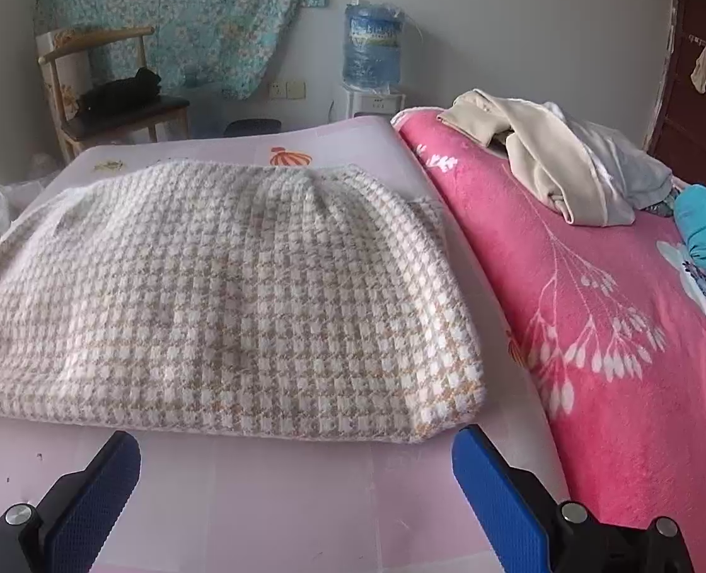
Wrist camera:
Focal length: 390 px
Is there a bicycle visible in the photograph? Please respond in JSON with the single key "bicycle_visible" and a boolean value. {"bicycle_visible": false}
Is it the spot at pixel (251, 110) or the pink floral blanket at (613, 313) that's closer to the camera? pink floral blanket at (613, 313)
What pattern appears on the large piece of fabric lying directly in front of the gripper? The fabric bears a small checked pattern in white and brownish tones.
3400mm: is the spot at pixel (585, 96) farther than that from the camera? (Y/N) N.
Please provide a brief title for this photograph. Folded Fabric Before a Gripper
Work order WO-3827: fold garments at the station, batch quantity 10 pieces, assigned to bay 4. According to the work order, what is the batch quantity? 10 pieces
